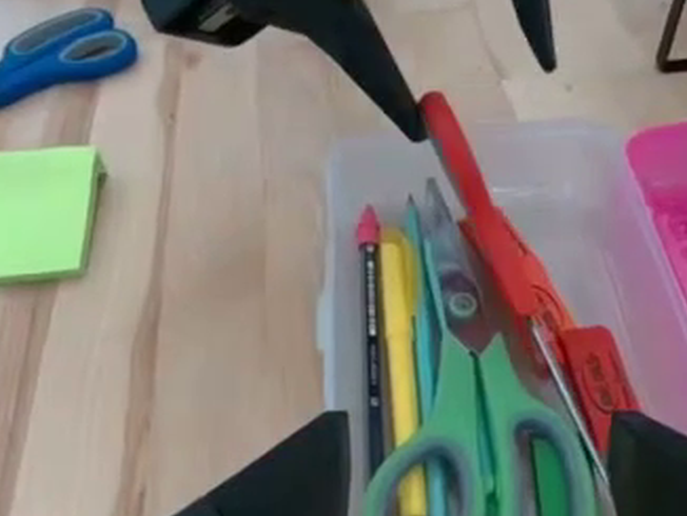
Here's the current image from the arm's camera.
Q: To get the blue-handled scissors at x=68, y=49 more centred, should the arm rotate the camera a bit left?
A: yes
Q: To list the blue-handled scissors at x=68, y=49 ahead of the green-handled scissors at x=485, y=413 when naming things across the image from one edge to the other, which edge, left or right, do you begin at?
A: left
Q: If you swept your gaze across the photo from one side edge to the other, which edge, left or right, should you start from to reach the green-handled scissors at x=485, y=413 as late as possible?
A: left
